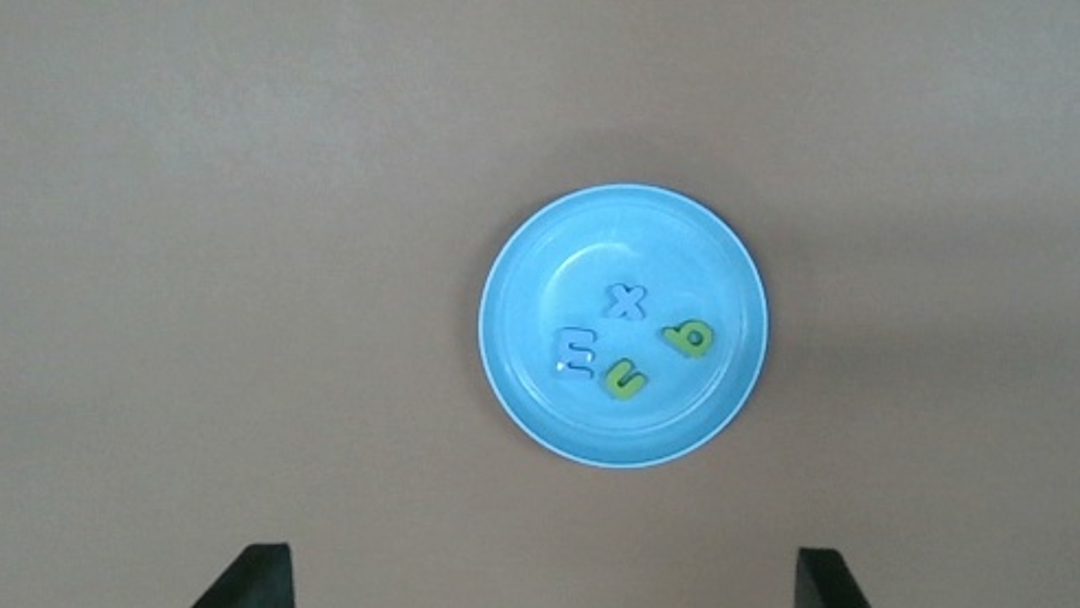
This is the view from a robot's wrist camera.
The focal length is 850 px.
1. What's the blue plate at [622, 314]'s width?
The blue plate at [622, 314]: about 20.0 cm.
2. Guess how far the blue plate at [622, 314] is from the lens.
It's 60.9 cm away.
